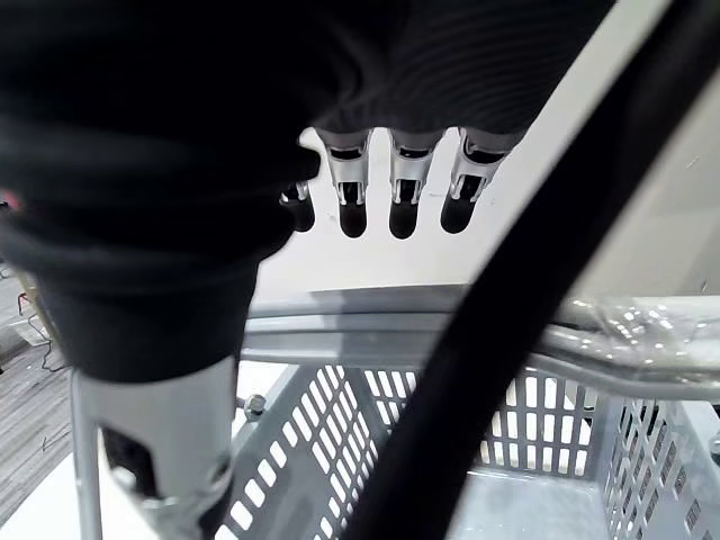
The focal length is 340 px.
Q: Tell me which of point (x=702, y=338) and point (x=591, y=495) is more distant from the lens.
(A) point (x=591, y=495) (B) point (x=702, y=338)
A: (A) point (x=591, y=495)
Q: Looking at this photo, what's the depth of point (x=636, y=390)?
(A) 58 mm (B) 32 mm (C) 104 mm (D) 187 mm
A: (C) 104 mm
Q: What is the Euclidean distance between point (x=636, y=390) and point (x=416, y=170)?
(A) 102 mm (B) 186 mm
A: (A) 102 mm
Q: What depth would a depth sensor at the camera report for point (x=416, y=170)?
(A) 128 mm (B) 247 mm
A: (A) 128 mm
Q: i need the depth for point (x=114, y=251)
(A) 61 mm (B) 29 mm (C) 13 mm (D) 130 mm
A: (A) 61 mm
Q: Checking: how far is point (x=591, y=495) from point (x=702, y=338)?
(A) 941 mm (B) 276 mm (C) 509 mm
A: (B) 276 mm
Q: How much distance lies between point (x=114, y=251) and point (x=182, y=485), point to point?
(A) 31 mm (B) 65 mm
A: (B) 65 mm
